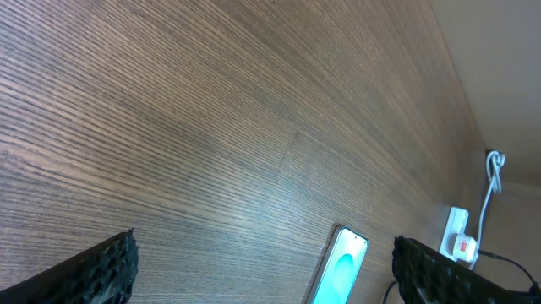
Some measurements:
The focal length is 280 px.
The phone is on the left or the right of the end effector? -> right
Find the distance between the phone and the camera. Measure in cm. -> about 31.4 cm
